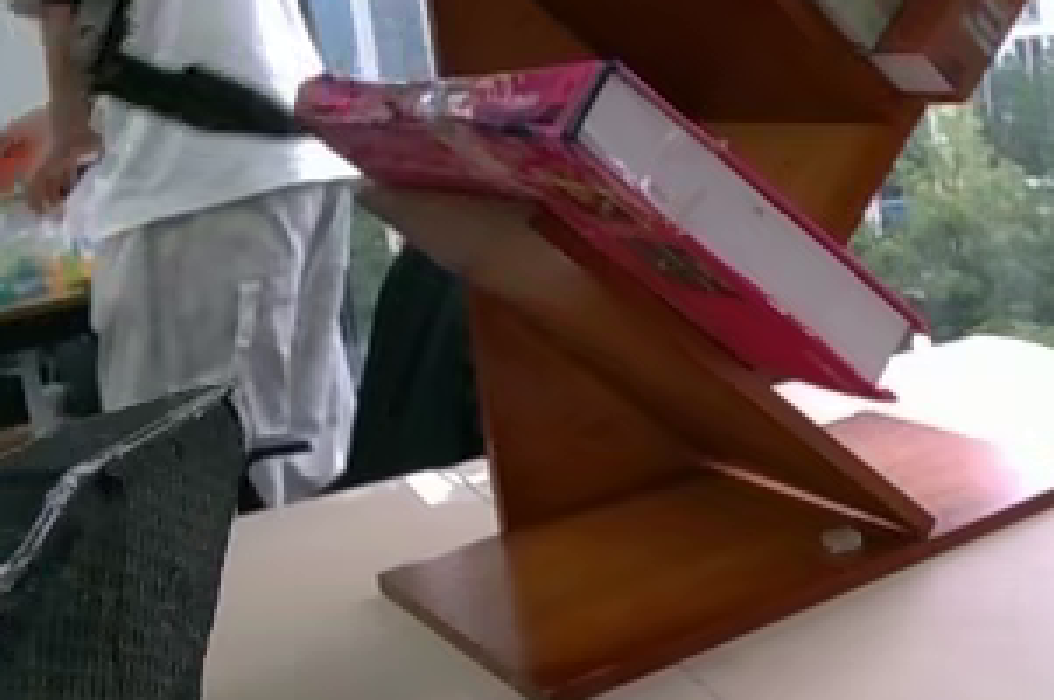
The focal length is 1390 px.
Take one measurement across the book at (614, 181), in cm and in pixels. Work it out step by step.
Real size ~ 17.8 cm
Opposite edges: (422, 85), (917, 332)
Apparent size = sqrt((917 - 422)**2 + (332 - 85)**2) = 553 px
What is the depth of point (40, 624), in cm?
6.9
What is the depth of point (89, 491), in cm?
7.8
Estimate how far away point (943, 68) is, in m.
0.499
